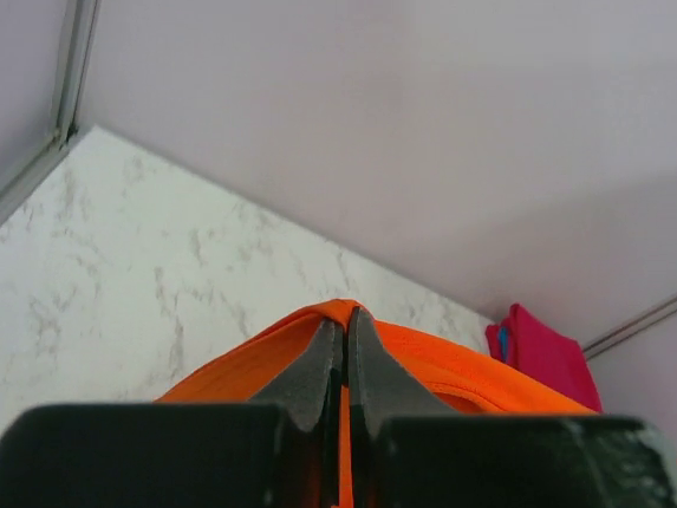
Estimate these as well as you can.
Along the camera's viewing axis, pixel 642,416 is 93 centimeters out.
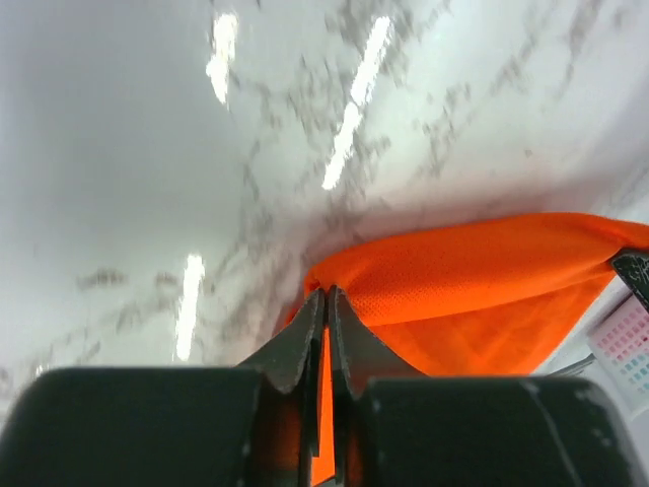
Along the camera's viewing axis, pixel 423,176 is 17 centimeters out.
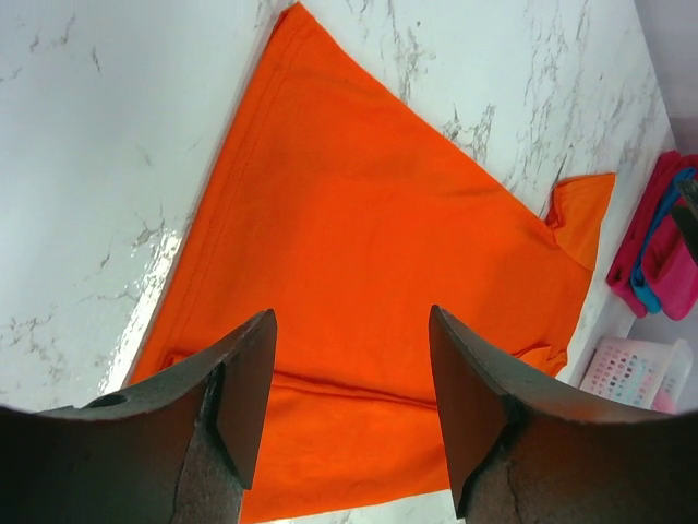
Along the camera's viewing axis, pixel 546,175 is 45 centimeters out.
